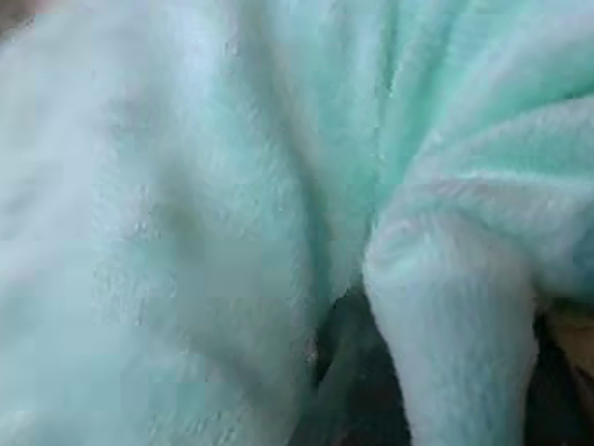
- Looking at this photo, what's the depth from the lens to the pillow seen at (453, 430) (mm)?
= 57
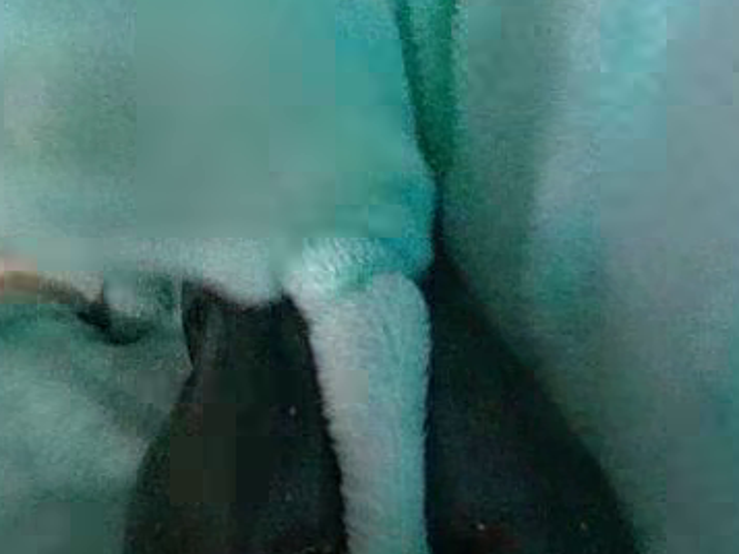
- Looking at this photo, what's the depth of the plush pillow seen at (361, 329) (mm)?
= 68
